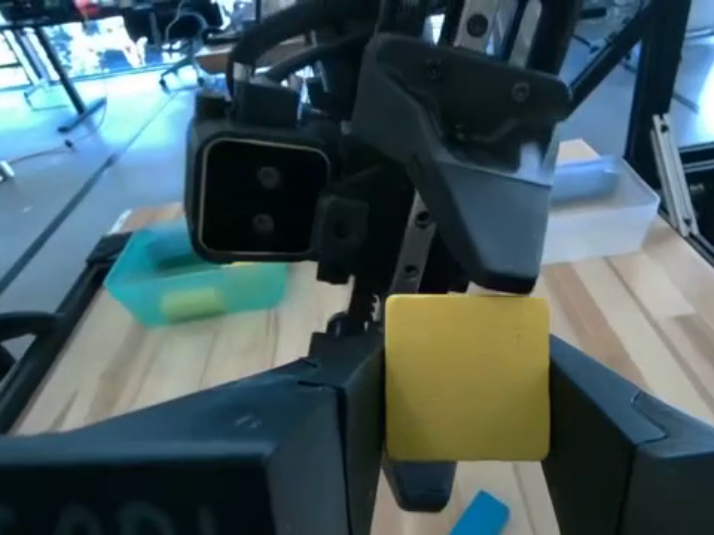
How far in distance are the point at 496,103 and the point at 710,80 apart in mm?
3701

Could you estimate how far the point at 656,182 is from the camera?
58.0 cm

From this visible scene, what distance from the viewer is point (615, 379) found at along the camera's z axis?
0.07 meters

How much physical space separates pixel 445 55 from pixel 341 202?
0.06m

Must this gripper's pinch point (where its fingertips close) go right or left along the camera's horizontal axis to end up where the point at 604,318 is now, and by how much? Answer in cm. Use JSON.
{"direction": "right", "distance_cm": 22.4}

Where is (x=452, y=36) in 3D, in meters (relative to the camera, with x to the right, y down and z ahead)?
(0.027, -0.065, 0.133)

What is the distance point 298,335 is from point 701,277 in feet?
1.42

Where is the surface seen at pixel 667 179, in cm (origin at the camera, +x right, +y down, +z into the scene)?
(37.8, -10.8, 54.8)

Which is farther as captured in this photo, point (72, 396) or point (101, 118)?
point (101, 118)

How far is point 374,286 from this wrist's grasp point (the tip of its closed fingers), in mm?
73

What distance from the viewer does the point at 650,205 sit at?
48.6 centimetres

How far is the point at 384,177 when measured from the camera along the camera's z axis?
163 mm

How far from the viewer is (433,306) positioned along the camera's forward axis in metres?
0.09

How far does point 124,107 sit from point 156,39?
36.30 inches

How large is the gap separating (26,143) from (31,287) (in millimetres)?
1981

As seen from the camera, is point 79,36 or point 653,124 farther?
point 79,36

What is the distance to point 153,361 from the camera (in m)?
0.53

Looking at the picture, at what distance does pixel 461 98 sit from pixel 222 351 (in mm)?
444

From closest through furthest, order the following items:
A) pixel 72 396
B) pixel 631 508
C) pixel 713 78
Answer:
pixel 631 508
pixel 72 396
pixel 713 78

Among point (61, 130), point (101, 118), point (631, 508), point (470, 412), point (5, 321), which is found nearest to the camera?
point (631, 508)

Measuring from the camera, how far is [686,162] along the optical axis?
621 mm

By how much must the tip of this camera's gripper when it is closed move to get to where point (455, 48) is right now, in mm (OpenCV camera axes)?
(5, -79, 20)

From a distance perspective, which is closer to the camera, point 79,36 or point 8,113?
point 79,36

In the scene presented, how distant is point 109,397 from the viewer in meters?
0.49

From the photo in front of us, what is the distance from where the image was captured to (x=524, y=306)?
87 mm

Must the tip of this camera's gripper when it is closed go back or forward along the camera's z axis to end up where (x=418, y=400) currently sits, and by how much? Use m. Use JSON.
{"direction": "back", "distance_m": 0.019}

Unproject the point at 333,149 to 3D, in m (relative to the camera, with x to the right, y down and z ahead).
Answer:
(-0.008, -0.041, 0.171)
